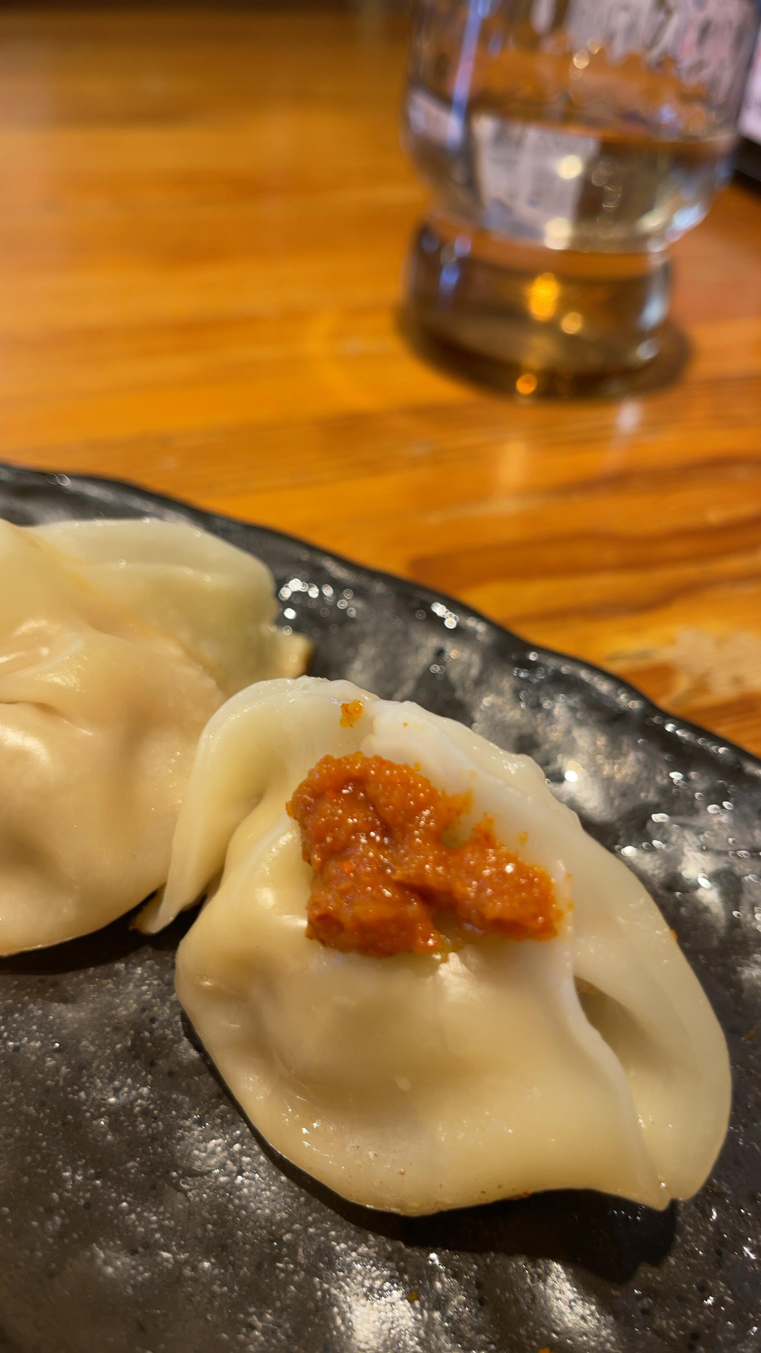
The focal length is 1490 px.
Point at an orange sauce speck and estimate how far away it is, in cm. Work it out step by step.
Location: (407, 863)
Edge pixels: (287, 806), (553, 934)
Size in the image = √((553 - 287)² + (934 - 806)²) = 295 px
True size ≈ 2.9 cm
Depth = focal length × true size / size in the image = 1490 × 2.9 / 295 = 14.6 cm
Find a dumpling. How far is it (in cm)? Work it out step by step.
Location: (439, 1003)
Edge pixels: (199, 759), (691, 1194)
Size in the image = √((691 - 199)² + (1194 - 759)²) = 657 px
True size ≈ 6.6 cm
Depth = focal length × true size / size in the image = 1490 × 6.6 / 657 = 15.0 cm
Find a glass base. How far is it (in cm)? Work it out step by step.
Location: (538, 307)
Edge pixels: (408, 280), (662, 334)
Size in the image = √((662 - 408)² + (334 - 280)²) = 260 px
True size ≈ 5.1 cm
Depth = focal length × true size / size in the image = 1490 × 5.1 / 260 = 29.2 cm
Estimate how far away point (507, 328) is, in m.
0.29
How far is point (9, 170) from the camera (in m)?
0.38
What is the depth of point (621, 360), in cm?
30.1
